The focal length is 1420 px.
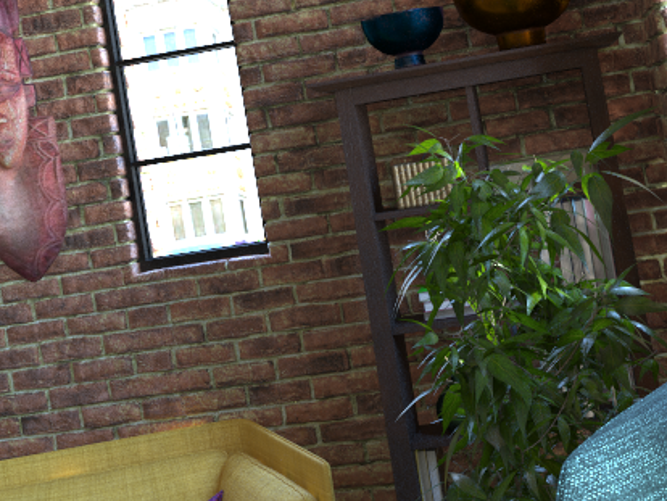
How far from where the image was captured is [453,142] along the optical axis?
403 centimetres

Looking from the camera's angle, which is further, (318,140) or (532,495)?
(318,140)

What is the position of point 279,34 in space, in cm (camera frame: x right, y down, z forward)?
(-16, -62, 408)

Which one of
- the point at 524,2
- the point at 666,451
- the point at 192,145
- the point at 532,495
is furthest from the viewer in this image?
the point at 192,145

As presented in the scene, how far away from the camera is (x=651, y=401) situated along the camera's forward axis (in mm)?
1973

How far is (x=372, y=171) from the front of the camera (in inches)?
153

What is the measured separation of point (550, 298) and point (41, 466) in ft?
5.57

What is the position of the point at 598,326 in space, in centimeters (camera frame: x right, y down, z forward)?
(50, 14, 276)

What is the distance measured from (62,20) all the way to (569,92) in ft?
4.94

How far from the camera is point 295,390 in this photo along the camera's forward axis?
417cm

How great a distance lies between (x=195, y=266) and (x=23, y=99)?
0.71m

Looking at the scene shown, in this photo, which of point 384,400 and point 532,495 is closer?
point 532,495

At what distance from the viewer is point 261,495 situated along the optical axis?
3657 millimetres

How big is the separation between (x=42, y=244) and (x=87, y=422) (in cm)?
55

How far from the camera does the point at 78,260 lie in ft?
13.9

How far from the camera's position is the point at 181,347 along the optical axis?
13.9 feet

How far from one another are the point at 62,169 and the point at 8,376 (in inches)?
25.4

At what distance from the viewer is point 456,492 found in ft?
9.88

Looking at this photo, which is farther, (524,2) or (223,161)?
(223,161)

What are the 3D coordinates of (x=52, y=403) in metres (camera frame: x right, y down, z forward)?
(-0.84, 0.45, 4.30)

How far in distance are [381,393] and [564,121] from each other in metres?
0.92

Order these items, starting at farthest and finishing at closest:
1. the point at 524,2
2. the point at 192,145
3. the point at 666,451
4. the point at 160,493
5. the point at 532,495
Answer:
1. the point at 192,145
2. the point at 160,493
3. the point at 524,2
4. the point at 532,495
5. the point at 666,451

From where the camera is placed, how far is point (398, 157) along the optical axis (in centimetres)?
406
